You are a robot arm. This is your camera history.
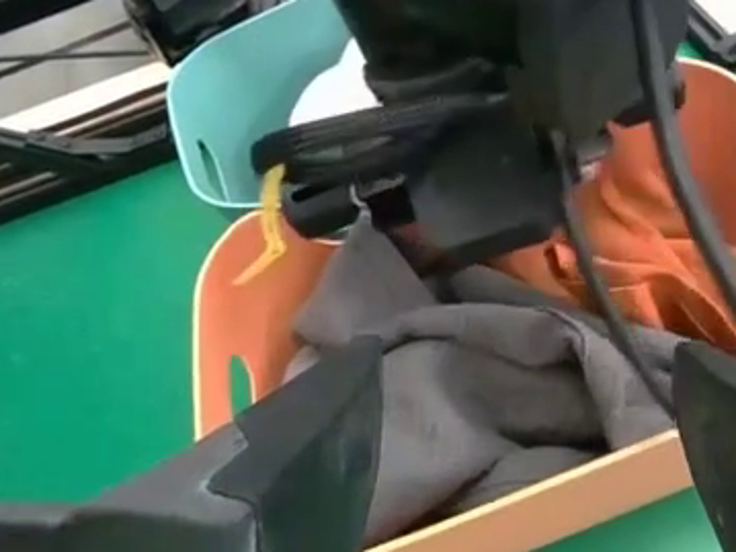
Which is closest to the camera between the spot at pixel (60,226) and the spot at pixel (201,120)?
The spot at pixel (201,120) is nearer.
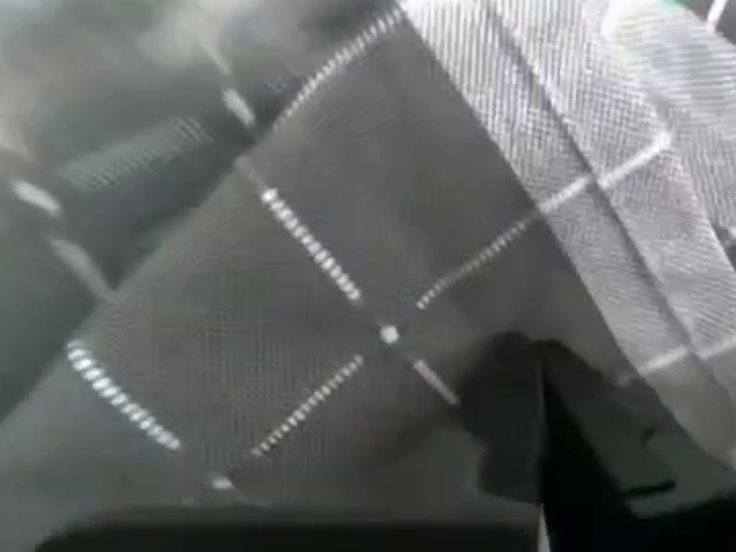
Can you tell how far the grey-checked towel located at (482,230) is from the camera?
Somewhere near 9.1 centimetres.
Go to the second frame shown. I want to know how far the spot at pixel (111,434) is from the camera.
Roughly 10.0 centimetres from the viewpoint.
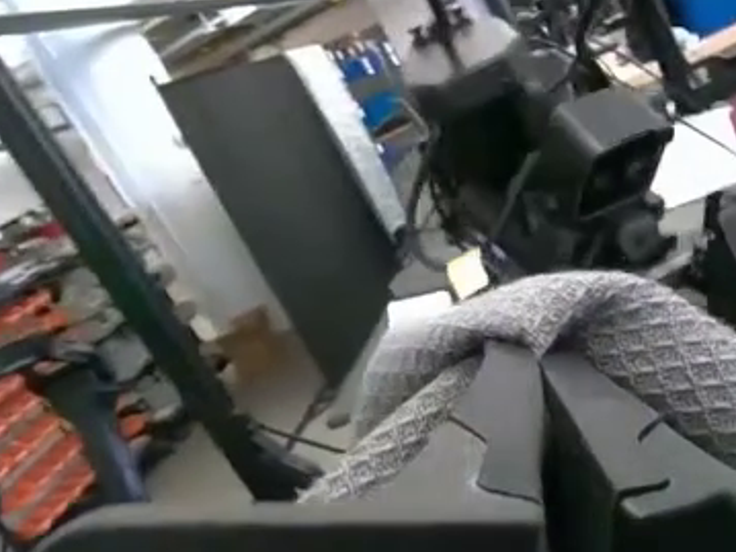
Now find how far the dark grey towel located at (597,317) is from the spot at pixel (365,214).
It's about 406.2 centimetres.
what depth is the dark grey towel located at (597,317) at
9.7 centimetres from the camera.
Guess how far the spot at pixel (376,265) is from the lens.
It's 404.7 centimetres away.
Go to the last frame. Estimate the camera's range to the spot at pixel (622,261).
About 29.1 centimetres.
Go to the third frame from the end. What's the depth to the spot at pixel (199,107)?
Approximately 45.5 centimetres.
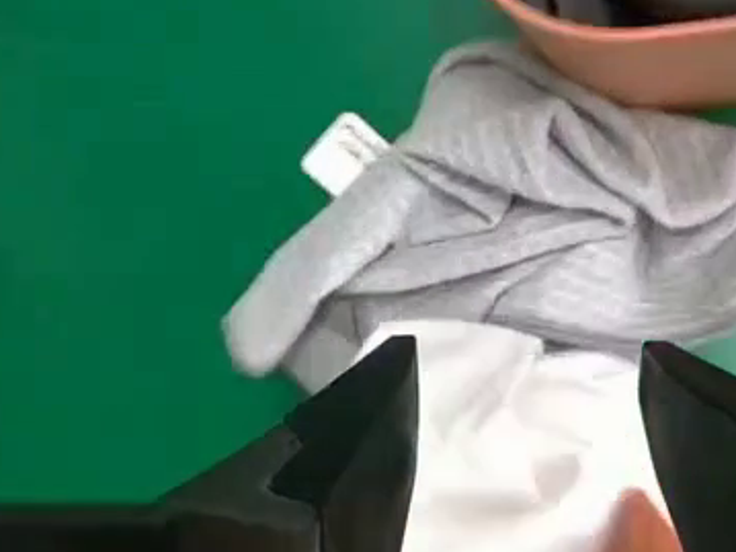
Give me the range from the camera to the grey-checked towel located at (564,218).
23.3 centimetres from the camera.
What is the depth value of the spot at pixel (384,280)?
Maybe 26.1 centimetres.
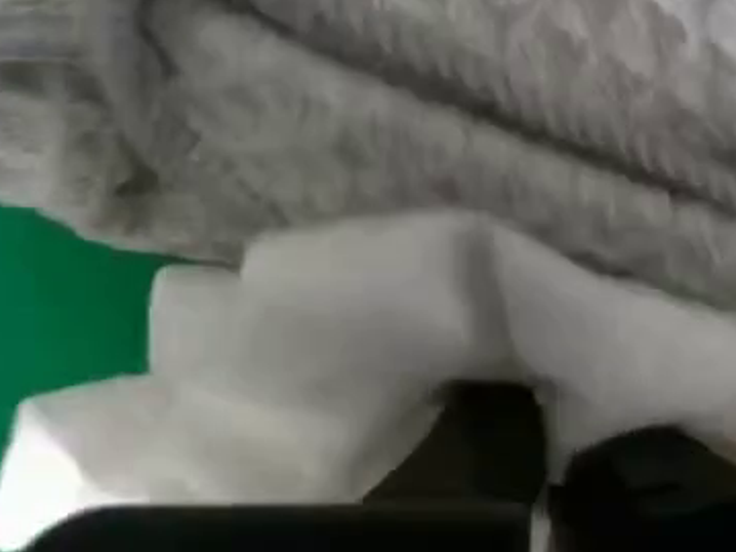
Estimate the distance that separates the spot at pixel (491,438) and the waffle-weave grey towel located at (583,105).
I get 4.0 centimetres.
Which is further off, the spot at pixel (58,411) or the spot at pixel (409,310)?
The spot at pixel (58,411) sits farther back.
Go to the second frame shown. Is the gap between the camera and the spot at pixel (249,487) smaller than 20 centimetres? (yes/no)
yes
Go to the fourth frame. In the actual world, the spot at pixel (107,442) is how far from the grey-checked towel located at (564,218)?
~25.9 centimetres
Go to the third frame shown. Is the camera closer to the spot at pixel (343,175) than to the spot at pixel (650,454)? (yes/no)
no
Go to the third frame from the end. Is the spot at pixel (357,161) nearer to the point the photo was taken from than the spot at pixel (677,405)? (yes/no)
no
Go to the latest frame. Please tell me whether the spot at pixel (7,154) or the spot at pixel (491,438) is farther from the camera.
The spot at pixel (7,154) is the farther one.
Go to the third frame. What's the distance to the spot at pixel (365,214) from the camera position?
414.0 centimetres or so.
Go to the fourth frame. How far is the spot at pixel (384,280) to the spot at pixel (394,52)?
Estimated: 12.0 centimetres.
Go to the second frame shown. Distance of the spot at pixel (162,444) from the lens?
Around 9.9 centimetres.
